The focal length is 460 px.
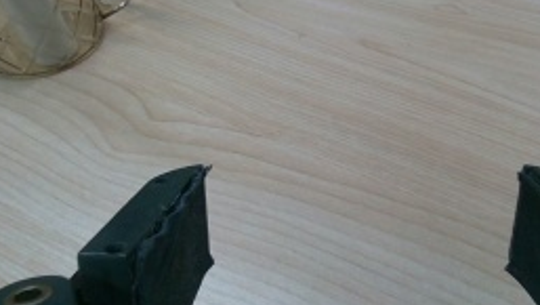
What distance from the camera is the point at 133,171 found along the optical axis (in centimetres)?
22.4

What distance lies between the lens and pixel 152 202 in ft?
0.280

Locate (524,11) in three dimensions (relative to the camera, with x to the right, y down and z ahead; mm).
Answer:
(162, -90, 276)

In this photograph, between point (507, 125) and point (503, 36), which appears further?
point (503, 36)

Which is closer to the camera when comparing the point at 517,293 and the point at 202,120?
the point at 517,293

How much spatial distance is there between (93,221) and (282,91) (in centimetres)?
11.3

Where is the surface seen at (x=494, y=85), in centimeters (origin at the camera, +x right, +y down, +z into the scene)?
(12.2, -3.7, 23.6)

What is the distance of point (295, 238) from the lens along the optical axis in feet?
0.626

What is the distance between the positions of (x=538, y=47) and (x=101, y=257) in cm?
26.9

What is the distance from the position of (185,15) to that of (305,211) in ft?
0.556

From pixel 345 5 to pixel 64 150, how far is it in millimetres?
187

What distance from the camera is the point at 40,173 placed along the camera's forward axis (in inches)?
9.01

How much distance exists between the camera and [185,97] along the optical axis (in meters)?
0.254

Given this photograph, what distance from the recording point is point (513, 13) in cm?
27.4

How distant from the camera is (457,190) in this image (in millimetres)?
196

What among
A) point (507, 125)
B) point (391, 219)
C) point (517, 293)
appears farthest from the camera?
point (507, 125)

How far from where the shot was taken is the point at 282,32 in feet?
0.928

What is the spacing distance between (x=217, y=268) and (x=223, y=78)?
4.52 inches

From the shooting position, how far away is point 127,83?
26.6 cm

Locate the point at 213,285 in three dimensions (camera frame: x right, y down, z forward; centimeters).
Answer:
(-2.2, 5.2, 18.2)

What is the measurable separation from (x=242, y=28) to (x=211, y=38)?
0.021 m

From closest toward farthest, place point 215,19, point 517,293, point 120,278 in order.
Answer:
point 120,278 → point 517,293 → point 215,19

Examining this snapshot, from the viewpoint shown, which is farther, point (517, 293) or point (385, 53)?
point (385, 53)
